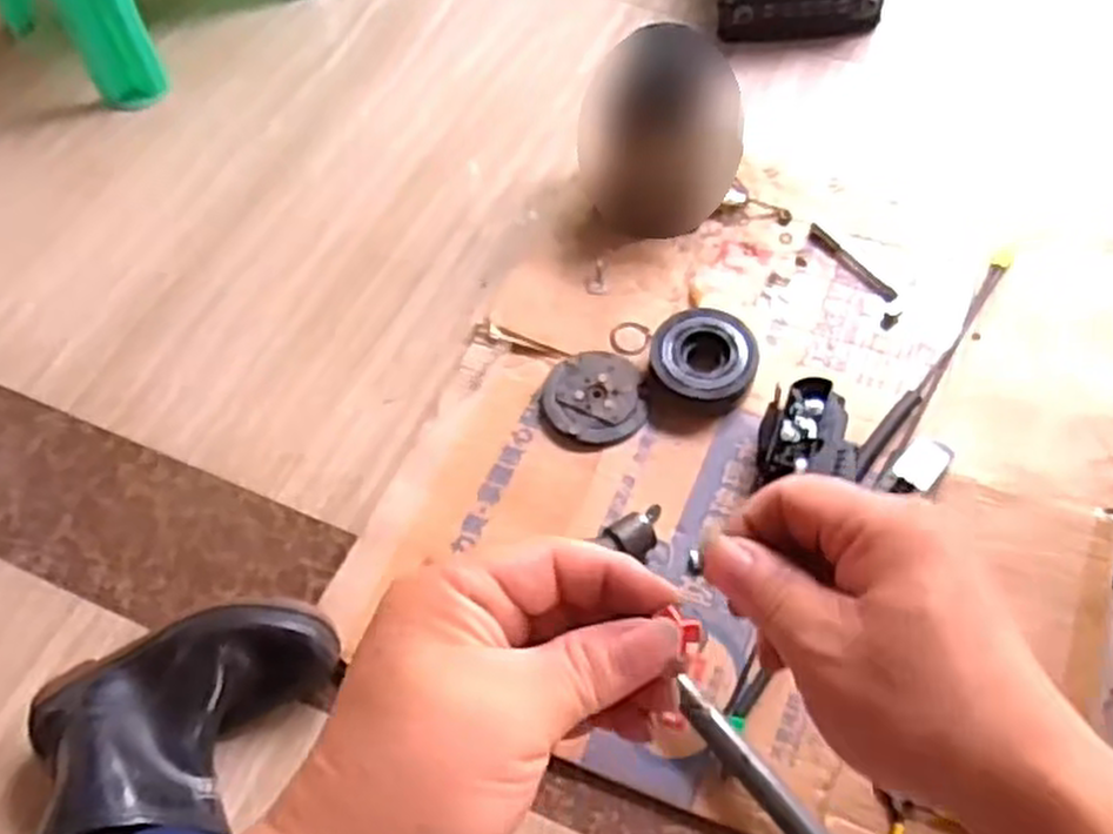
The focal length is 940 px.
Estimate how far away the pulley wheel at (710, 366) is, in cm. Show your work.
Edge pixels: (648, 361), (759, 361)
Physical span across the view ≈ 10.8 cm
Span in the image = 759 - 648 = 111 px
Distance = focal length * physical span / span in the image = 940 * 10.8 / 111 = 91.5 cm
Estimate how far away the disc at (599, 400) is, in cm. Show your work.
Edge pixels: (538, 409), (646, 409)
Physical span across the view ≈ 10.5 cm
Span in the image = 646 - 538 = 108 px
Distance = focal length * physical span / span in the image = 940 * 10.5 / 108 = 91.4 cm
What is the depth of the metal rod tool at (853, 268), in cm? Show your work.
Edge pixels: (808, 228), (895, 300)
Physical span across the view ≈ 11.9 cm
Span in the image = sqrt((895 - 808)^2 + (300 - 228)^2) = 113 px
Distance = focal length * physical span / span in the image = 940 * 11.9 / 113 = 99.0 cm
